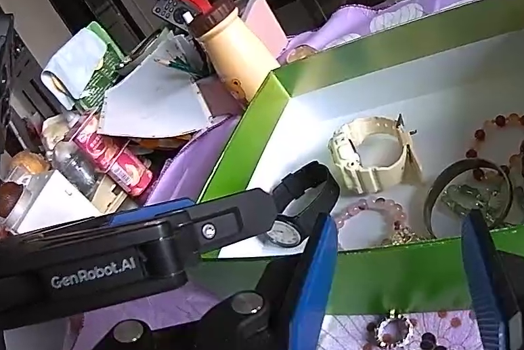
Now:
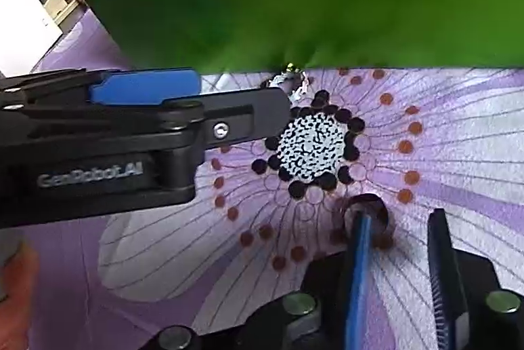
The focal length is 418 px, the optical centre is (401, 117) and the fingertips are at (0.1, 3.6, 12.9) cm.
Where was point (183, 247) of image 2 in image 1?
out of view
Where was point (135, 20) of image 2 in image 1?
[231, 279]
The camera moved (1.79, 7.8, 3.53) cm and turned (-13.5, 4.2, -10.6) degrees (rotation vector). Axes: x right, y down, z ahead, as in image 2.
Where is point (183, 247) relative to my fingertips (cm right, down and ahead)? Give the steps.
Match in image 1: out of view, so can't triangulate
Depth by eye ≈ 15.4 cm
Right of the camera ≈ -9.3 cm
Down from the camera ≈ 5.6 cm
From the fingertips = (right, down, depth) - fingertips = (-9.3, 5.6, 15.4) - (0.1, 3.6, 12.9) = (-9.4, 2.0, 2.5) cm
If I closed now, would that point be between the fingertips? no
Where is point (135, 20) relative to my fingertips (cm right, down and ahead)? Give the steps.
Match in image 1: (231, 279)
Lens distortion: too large to triangulate
Depth by eye ≈ 19.5 cm
Right of the camera ≈ -14.9 cm
Down from the camera ≈ -5.4 cm
From the fingertips = (right, down, depth) - fingertips = (-14.9, -5.4, 19.5) - (0.1, 3.6, 12.9) = (-15.0, -9.0, 6.6) cm
If I closed now, would that point be between the fingertips? no
